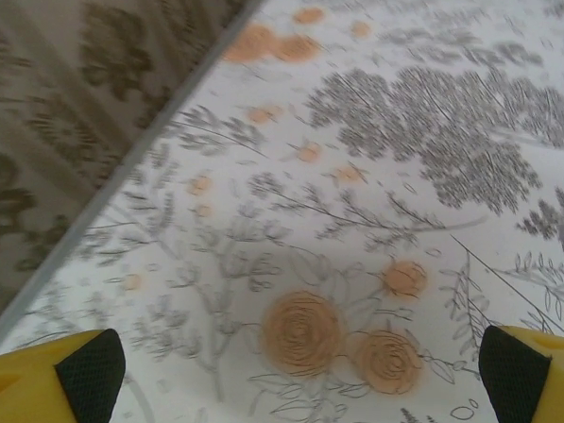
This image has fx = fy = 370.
The distance between the lens and pixel (251, 308) is 183 mm.
When pixel (349, 171) and pixel (538, 299) are compared by distance to the camera, the closer is pixel (538, 299).
Of pixel (400, 180) and pixel (58, 63), the more distant from the viewpoint is pixel (58, 63).
Between pixel (125, 278) and pixel (546, 305), the more distant from the lens is pixel (125, 278).
The distance separating pixel (546, 305) and pixel (538, 299) is roughly 4 mm.
The vector from pixel (251, 308) to pixel (125, 278) has a length of 75 mm.
